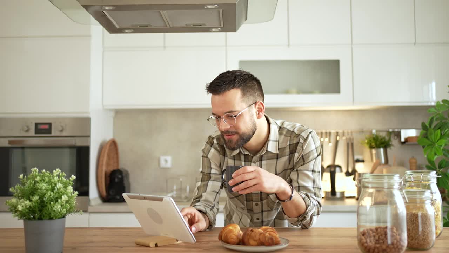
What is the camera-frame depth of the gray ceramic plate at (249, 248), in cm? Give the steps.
Edge pixels: (225, 247), (289, 242)
Actual size across the view ≈ 18.0 cm
Apparent size = √((289 - 225)² + (247 - 242)²) = 64 px
Focal length ≈ 430 px
Distance from the camera = focal length · actual size / apparent size = 430 · 18.0 / 64 = 120.9 cm
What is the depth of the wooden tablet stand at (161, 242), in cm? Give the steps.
Edge pixels: (135, 244), (176, 239)
Actual size across the view ≈ 12.7 cm
Apparent size = √((176 - 135)² + (244 - 239)²) = 41 px
Distance from the camera = focal length · actual size / apparent size = 430 · 12.7 / 41 = 133.2 cm
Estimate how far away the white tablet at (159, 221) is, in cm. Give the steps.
Edge pixels: (123, 193), (195, 242)
Actual size across the view ≈ 27.2 cm
Apparent size = √((195 - 123)² + (242 - 193)²) = 87 px
Distance from the camera = focal length · actual size / apparent size = 430 · 27.2 / 87 = 134.4 cm
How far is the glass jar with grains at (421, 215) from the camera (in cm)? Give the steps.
Edge pixels: (418, 189), (422, 250)
Actual size across the view ≈ 16.7 cm
Apparent size = √((422 - 418)² + (250 - 189)²) = 61 px
Distance from the camera = focal length · actual size / apparent size = 430 · 16.7 / 61 = 117.7 cm
